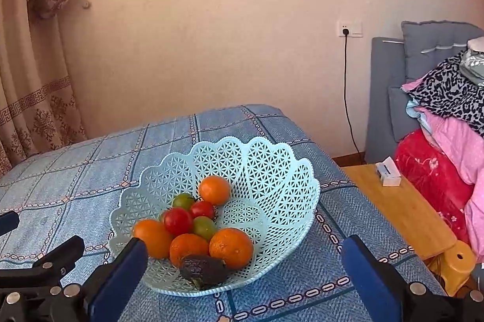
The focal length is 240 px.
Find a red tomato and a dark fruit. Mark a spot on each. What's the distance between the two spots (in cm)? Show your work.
Red tomato: at (178, 219), depth ≈ 22.4 cm
Dark fruit: at (204, 271), depth ≈ 17.1 cm
Offset across the image ≈ 4.4 cm
Depth offset = 22.4 - 17.1 = 5.3 cm
Distance = √(offset across the image² + depth offset²) = √(4.4² + 5.3²) = 6.9 cm
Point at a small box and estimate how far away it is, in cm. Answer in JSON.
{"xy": [387, 170], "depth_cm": 97.3}
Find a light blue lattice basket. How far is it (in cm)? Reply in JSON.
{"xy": [271, 203], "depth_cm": 27.4}
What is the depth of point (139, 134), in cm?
55.1
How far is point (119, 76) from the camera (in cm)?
105.1
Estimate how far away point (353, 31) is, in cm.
114.6
